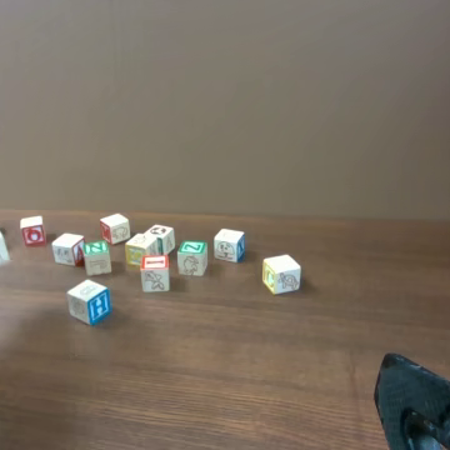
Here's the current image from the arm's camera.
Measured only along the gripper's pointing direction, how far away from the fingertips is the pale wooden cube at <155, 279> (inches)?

12.3 inches

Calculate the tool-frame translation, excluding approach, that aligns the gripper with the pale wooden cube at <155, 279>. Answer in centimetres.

left: 3.1 centimetres, down: 17.2 centimetres

